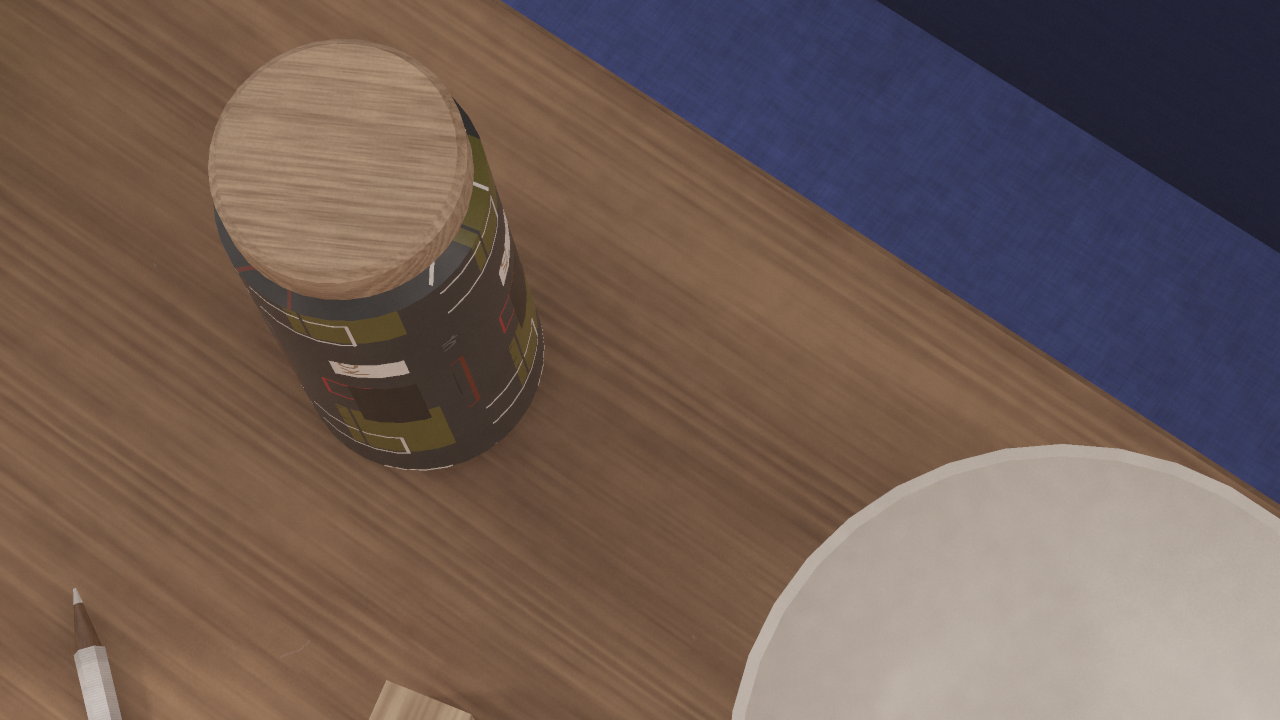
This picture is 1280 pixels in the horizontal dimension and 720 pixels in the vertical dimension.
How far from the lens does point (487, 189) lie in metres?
0.76

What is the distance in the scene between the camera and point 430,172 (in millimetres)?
740

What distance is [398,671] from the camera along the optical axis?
2.808 feet

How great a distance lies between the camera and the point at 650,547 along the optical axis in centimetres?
86.1

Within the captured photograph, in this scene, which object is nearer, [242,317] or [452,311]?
[452,311]

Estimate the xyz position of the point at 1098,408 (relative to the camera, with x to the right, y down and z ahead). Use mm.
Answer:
(114, 12, 863)

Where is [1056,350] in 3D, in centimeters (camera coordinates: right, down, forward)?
(18.2, -0.4, 151.3)

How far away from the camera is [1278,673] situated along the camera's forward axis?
2.686ft

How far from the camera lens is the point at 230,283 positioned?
0.89 meters

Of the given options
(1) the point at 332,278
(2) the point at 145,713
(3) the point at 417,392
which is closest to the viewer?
(1) the point at 332,278

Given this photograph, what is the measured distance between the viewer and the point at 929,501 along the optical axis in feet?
2.67

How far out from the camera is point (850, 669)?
0.83 meters

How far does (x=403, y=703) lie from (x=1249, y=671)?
202 mm

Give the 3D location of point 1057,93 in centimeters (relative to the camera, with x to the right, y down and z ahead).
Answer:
(18.4, -11.7, 152.5)

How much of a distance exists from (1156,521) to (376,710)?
0.628 feet

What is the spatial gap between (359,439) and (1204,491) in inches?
8.08

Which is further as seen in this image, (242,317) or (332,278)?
(242,317)

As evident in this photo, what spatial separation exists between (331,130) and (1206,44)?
2.296 feet

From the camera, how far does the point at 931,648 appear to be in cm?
83.7

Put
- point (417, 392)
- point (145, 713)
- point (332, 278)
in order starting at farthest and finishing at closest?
point (145, 713)
point (417, 392)
point (332, 278)

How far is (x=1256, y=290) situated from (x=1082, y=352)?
3.20 inches

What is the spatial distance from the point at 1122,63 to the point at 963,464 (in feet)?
2.19
